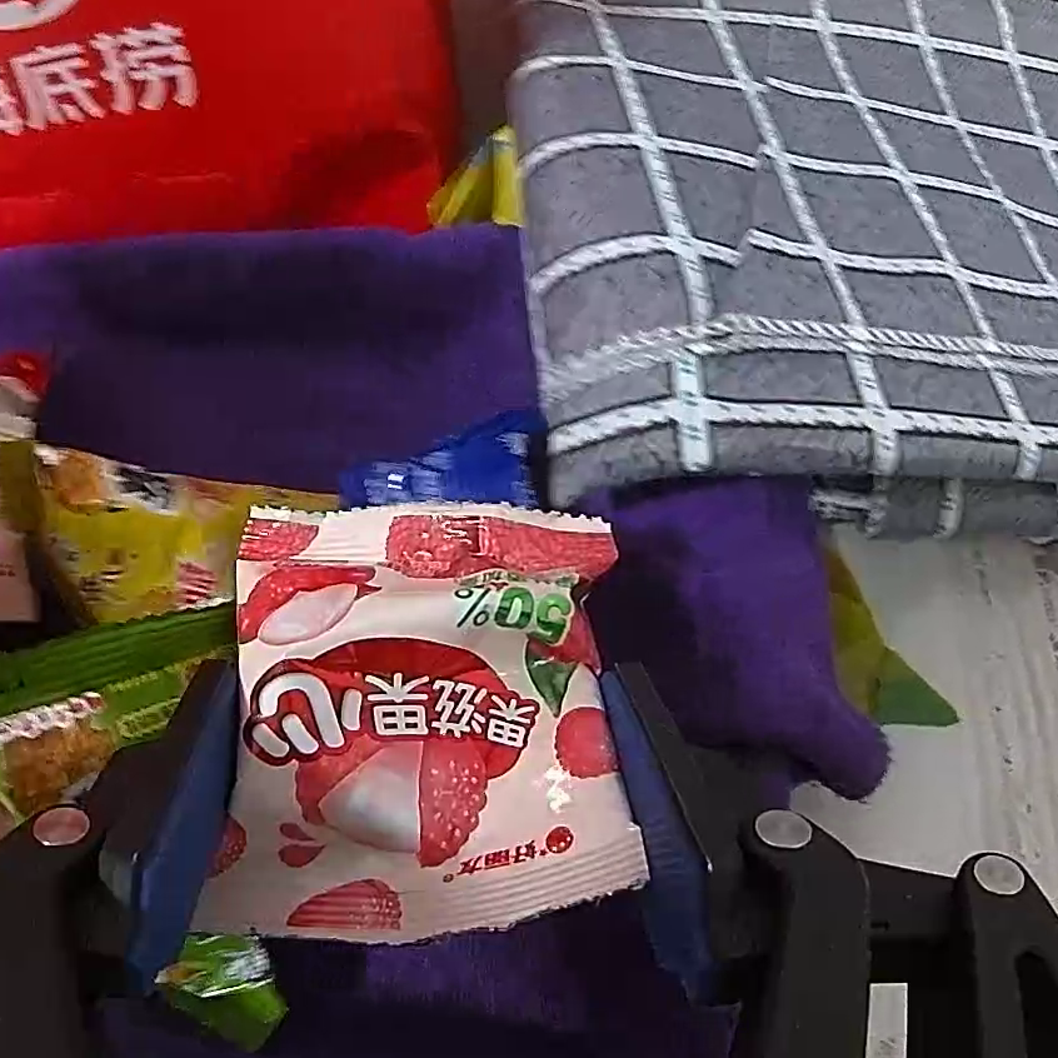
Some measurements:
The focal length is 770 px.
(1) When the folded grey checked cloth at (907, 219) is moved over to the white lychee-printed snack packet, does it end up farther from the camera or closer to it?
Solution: closer
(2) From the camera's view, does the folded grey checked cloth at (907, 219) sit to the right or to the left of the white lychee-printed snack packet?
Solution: right
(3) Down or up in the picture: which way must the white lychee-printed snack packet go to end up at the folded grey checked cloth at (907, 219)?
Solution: up
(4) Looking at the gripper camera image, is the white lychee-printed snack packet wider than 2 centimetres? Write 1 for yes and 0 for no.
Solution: 1
